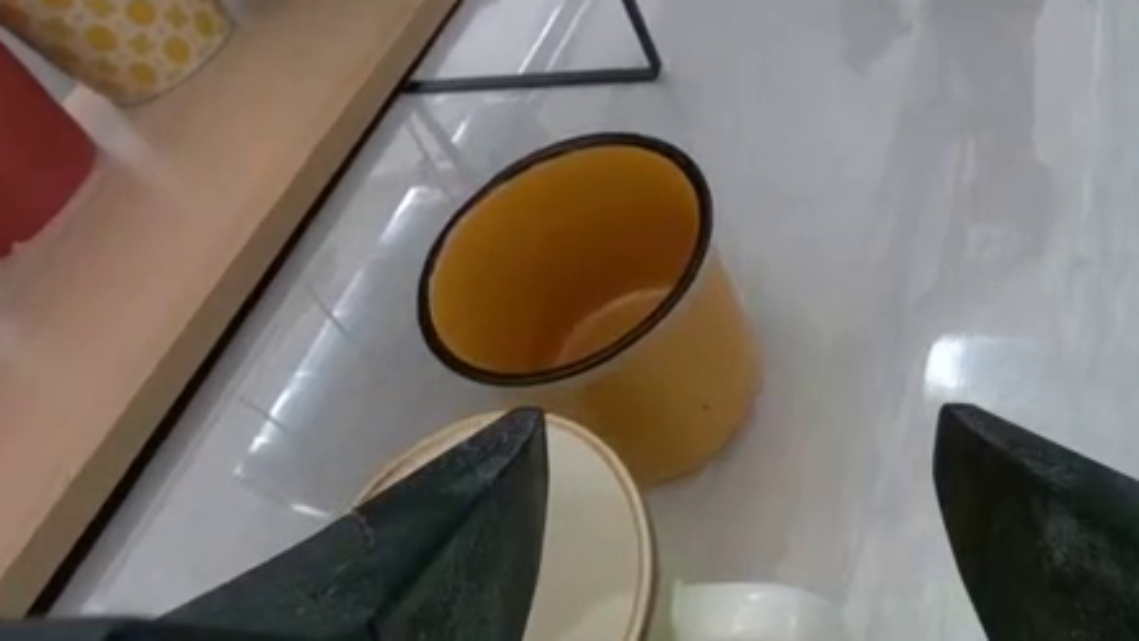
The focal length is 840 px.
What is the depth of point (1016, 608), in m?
0.088
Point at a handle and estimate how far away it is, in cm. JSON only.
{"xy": [758, 624], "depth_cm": 19.0}
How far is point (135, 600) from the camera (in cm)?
39.6
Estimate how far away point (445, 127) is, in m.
0.551
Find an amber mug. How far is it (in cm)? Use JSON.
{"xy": [579, 311], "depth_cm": 37.5}
